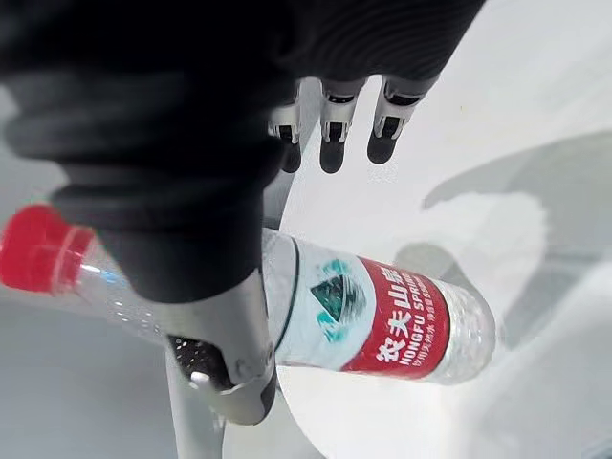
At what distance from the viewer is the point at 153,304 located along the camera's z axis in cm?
6.4

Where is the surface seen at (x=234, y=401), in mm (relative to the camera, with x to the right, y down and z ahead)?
(-18, 45, 80)

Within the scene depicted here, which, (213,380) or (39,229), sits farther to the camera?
(39,229)

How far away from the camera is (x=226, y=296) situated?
64 millimetres

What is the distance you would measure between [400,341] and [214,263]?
104 millimetres

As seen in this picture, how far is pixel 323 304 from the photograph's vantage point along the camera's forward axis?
11.7cm

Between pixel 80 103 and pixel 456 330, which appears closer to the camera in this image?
pixel 80 103

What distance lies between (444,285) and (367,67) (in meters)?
0.126

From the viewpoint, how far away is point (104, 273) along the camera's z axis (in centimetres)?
9.8

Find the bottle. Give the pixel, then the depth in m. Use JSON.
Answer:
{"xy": [363, 316], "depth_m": 0.123}

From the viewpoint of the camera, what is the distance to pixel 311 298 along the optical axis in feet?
0.379

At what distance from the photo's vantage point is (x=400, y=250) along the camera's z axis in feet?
0.715

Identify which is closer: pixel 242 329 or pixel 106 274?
pixel 242 329

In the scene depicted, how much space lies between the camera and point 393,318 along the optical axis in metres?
0.129

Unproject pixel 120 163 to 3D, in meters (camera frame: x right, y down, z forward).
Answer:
(-0.029, -0.012, 0.047)

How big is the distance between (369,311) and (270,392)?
0.056 meters

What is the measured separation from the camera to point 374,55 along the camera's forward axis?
5.7 cm

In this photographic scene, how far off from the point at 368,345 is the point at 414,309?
1.13 inches
